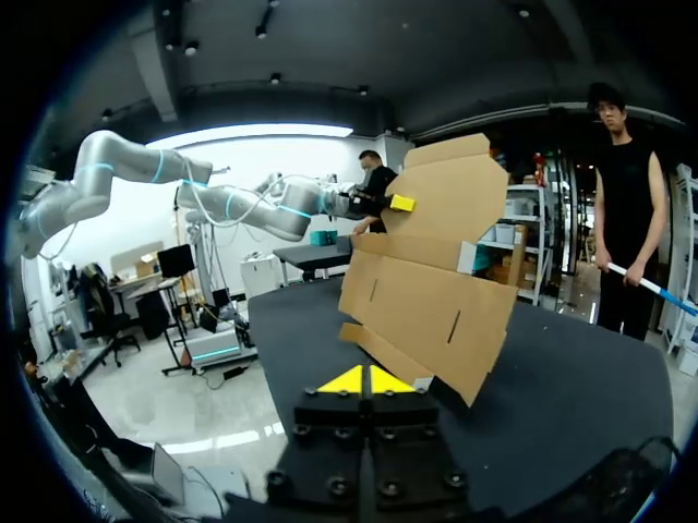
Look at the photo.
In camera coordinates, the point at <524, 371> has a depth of 0.30 metres.
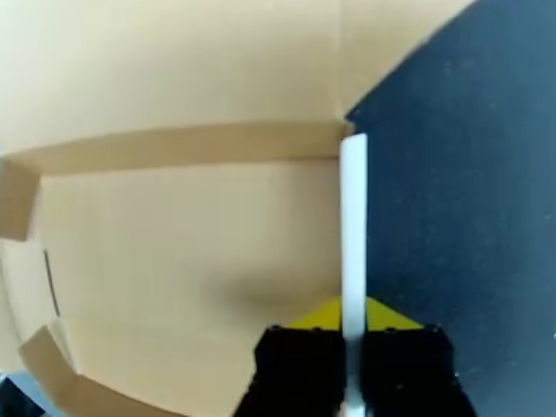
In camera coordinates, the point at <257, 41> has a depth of 0.10 metres.
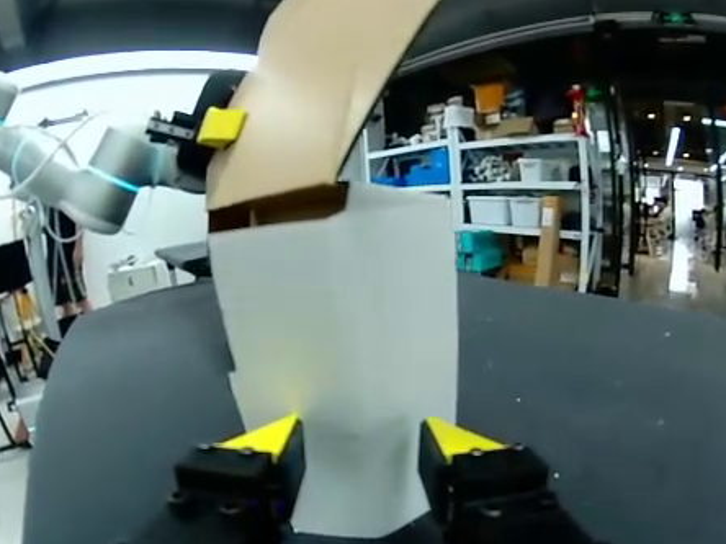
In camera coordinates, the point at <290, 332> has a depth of 0.10 metres.
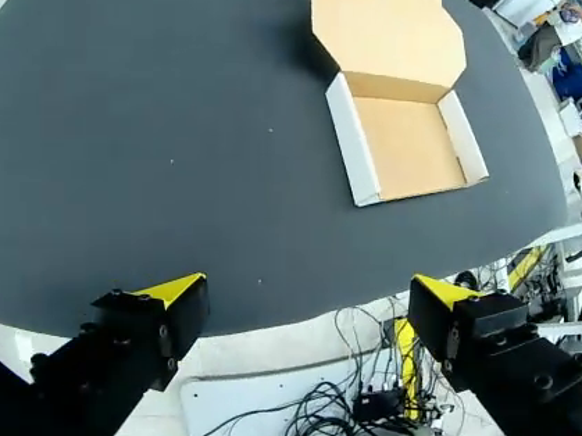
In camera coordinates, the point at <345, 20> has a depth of 0.26 metres.
